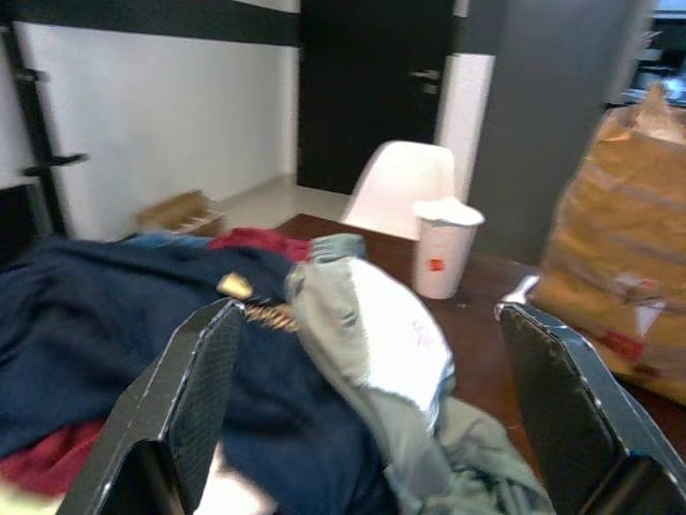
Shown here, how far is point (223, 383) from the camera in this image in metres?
0.094

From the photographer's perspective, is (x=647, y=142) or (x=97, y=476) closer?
(x=97, y=476)

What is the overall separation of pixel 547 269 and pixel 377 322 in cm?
30.2

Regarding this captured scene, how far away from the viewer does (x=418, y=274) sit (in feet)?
2.160

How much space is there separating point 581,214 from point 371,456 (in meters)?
0.353

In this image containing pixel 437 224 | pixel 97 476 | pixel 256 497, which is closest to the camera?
pixel 97 476

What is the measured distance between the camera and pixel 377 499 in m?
0.259

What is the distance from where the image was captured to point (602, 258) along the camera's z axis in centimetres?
46.0

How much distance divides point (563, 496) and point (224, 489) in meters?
0.184

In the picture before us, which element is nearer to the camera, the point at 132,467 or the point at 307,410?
the point at 132,467

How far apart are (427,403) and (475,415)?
0.317 feet

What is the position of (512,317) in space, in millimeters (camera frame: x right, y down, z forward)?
(40, 14, 106)

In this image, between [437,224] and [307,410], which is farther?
[437,224]

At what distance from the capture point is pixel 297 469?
0.234m

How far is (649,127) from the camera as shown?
0.440m

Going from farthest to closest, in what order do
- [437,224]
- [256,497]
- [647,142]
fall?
[437,224], [647,142], [256,497]

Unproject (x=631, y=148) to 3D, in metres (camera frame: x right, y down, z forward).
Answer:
(0.269, -0.103, 0.413)

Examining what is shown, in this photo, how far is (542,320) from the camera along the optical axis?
0.097 m

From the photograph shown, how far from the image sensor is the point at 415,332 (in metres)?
0.330

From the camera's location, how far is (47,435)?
0.232 metres

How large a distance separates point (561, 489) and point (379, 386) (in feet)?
0.678

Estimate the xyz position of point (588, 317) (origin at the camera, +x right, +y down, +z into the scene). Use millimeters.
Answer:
(274, 68, 496)

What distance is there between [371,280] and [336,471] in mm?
157
